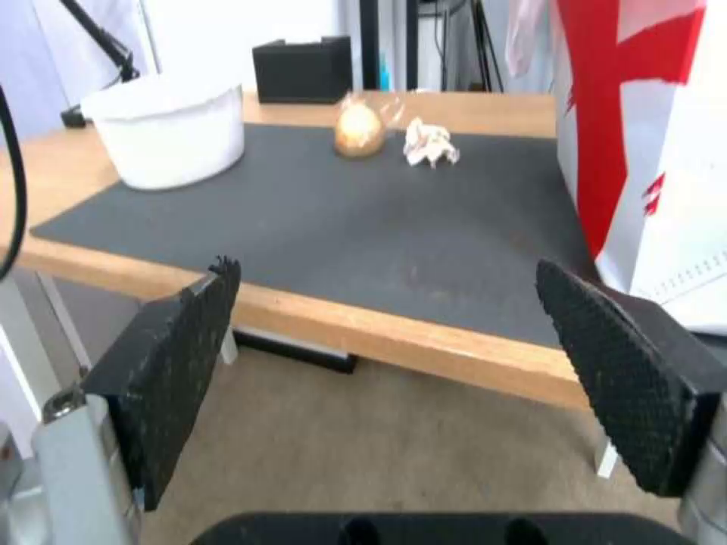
how far the wrapped yellowish ball at column 358, row 129 from the bowl at column 170, row 129
Answer in centimetres. Answer in JSON. Answer: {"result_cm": 25.7}
Tell me which of the crumpled tissue at column 430, row 144 and the spot at pixel column 563, row 319 sits nearer to the lens. Answer in JSON. Answer: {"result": "spot at pixel column 563, row 319"}
Check whether the bag at column 644, row 137 lies at a greater depth than the bowl at column 170, row 129. Answer in JSON. Answer: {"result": false}
Please tell me the depth of the spot at pixel column 120, row 257 as seen from the camera. Answer in centimetres. Answer in JSON. Answer: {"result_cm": 43.1}
Estimate depth: the spot at pixel column 475, row 428. Answer in centimetres. Answer in JSON. Answer: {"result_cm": 115.0}
Is the gap between the camera and the wrapped yellowish ball at column 358, row 129 smaller than 100 cm? Answer in JSON. Answer: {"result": true}
how far the bag at column 644, row 137 from the spot at pixel column 170, row 140
Answer in centimetres. Answer in JSON. Answer: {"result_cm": 52.0}
The spot at pixel column 676, row 269 and the spot at pixel column 211, row 101: how much farther off is the second one (centimetres)? Answer in JSON. Answer: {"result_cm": 24.7}
